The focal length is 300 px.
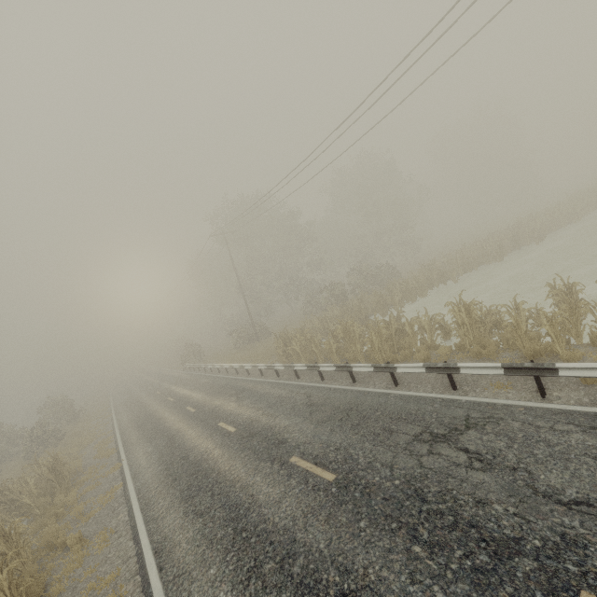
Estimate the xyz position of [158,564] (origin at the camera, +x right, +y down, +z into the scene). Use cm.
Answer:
(-303, 575, 644)

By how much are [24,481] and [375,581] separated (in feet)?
53.7

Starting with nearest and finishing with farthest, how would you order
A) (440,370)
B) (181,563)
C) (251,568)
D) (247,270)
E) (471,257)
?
(251,568)
(181,563)
(440,370)
(471,257)
(247,270)

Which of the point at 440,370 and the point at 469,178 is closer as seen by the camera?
the point at 440,370

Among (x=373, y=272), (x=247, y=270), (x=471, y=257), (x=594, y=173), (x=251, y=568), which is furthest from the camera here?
(x=594, y=173)

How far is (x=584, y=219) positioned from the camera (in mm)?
24406

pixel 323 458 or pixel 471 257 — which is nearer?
pixel 323 458

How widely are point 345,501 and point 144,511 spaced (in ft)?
21.6

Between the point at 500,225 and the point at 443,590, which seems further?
the point at 500,225

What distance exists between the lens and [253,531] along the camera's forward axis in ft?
20.0

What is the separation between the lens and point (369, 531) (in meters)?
4.98

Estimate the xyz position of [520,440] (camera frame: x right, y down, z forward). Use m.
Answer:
(4.11, 2.63, 5.52)

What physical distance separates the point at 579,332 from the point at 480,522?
22.2ft

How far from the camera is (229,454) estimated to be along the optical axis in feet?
31.7

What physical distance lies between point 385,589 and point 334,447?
3610mm

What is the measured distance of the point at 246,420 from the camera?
38.8 feet

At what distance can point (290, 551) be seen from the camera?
17.3 feet

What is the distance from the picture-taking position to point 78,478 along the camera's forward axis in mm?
14336

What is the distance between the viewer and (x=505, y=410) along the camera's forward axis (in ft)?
21.3
